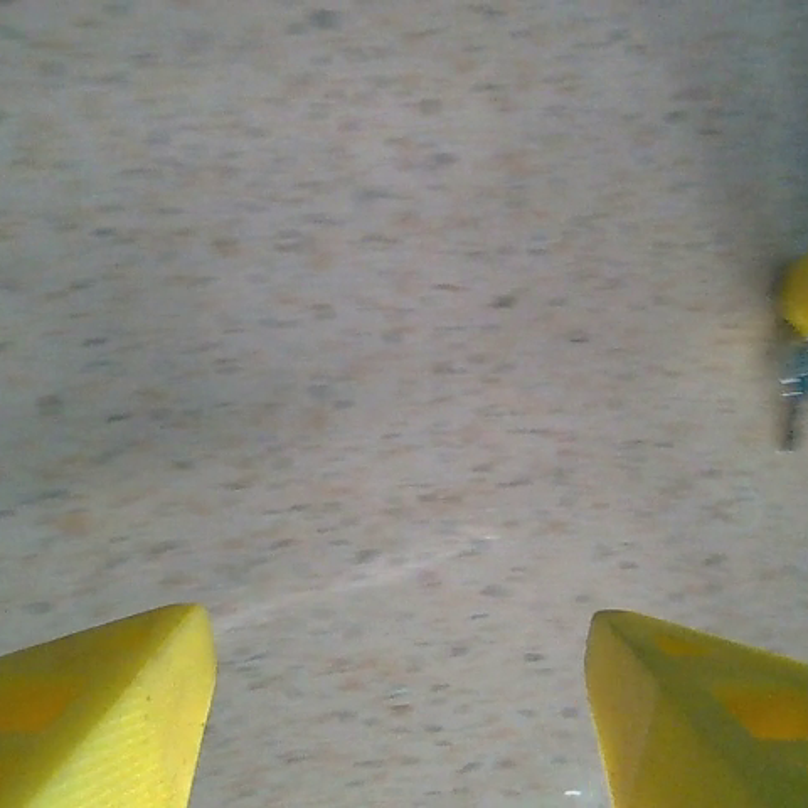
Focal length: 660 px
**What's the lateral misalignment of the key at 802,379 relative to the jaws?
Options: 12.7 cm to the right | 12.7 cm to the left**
12.7 cm to the right

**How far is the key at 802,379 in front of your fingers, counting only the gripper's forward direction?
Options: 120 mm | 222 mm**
120 mm

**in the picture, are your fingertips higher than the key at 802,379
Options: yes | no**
no

